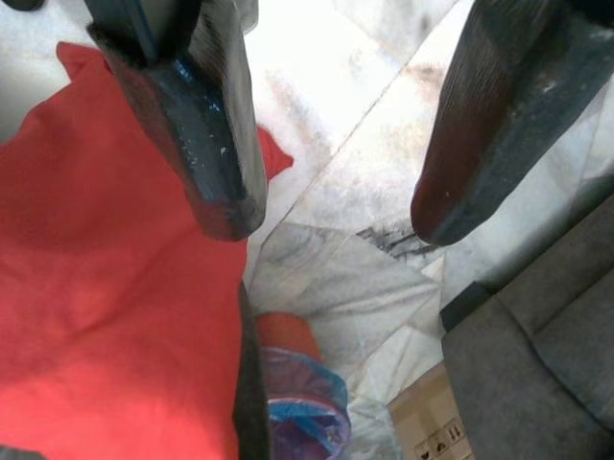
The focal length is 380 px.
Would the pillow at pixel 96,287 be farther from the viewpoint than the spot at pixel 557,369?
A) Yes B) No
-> B) No
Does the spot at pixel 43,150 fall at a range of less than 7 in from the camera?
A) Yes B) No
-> B) No
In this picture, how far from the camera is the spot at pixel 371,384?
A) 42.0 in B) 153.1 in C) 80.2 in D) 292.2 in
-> A) 42.0 in
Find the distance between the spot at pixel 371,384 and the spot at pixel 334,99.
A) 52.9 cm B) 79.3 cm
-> B) 79.3 cm
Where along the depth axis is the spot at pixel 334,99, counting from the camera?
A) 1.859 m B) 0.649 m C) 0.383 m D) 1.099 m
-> B) 0.649 m
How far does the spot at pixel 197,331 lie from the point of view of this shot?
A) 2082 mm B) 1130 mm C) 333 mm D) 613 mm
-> C) 333 mm
